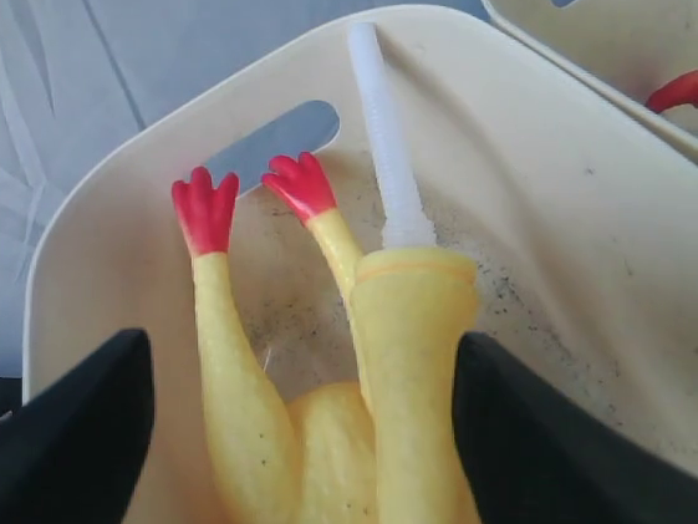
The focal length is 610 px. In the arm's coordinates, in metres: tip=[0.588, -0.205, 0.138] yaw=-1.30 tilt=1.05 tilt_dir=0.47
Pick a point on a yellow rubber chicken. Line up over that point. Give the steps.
Yellow rubber chicken: pixel (304, 467)
Spot straight below the gripper: (382, 461)
Gap right in the picture ≈ -0.030 m
Gap up in the picture ≈ 0.007 m
Picture right, in the arm's axes = (cos(yaw), sin(yaw)) = (cos(-1.30), sin(-1.30)) = (0.267, -0.964)
Picture up, in the arm's axes = (-sin(yaw), cos(yaw)) = (0.964, 0.267)
Move = gap right × picture right + gap up × picture up = -0.030 × (0.267, -0.964) + 0.007 × (0.964, 0.267) = (-0.001, 0.031) m
Goal = tip + move = (0.588, -0.205) + (-0.001, 0.031) = (0.587, -0.174) m
Length of the move = √((-0.001)² + 0.031²) = 0.031 m
Lined up to begin with (within 0.02 m)? 0.031 ≥ 0.02, so no
